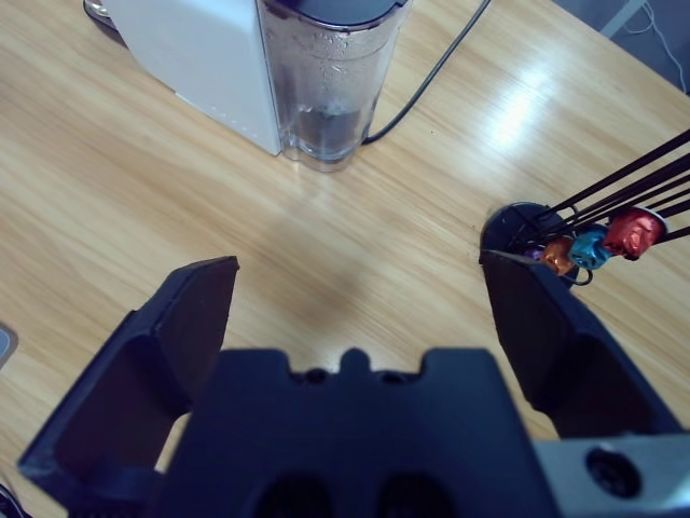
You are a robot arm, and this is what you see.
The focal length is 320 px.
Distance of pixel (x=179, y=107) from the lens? That's 32.8 cm.
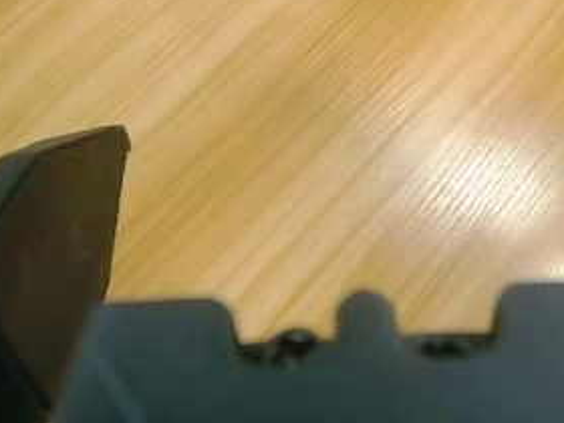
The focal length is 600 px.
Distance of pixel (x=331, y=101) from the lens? That's 32.6 cm.
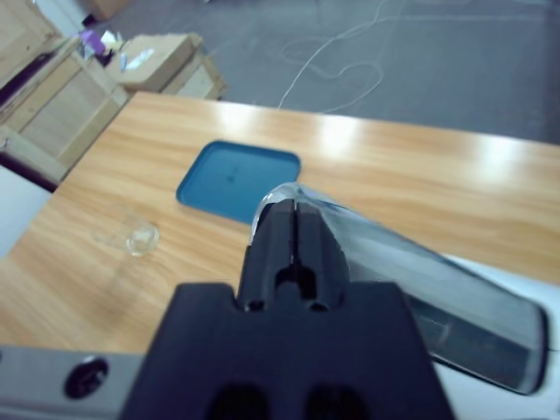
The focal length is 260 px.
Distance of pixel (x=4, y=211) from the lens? That's 69.8 cm.
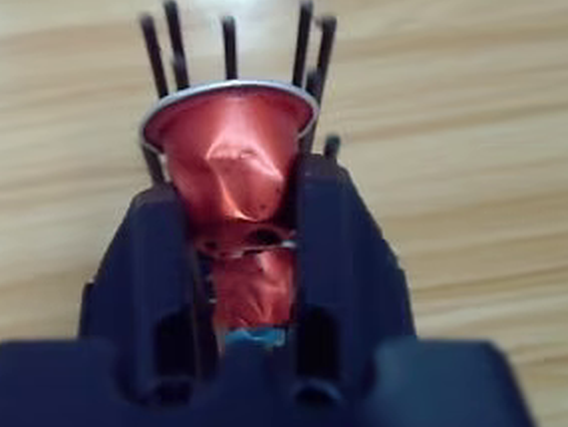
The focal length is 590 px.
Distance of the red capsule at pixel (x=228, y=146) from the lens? That's 11.9 cm.
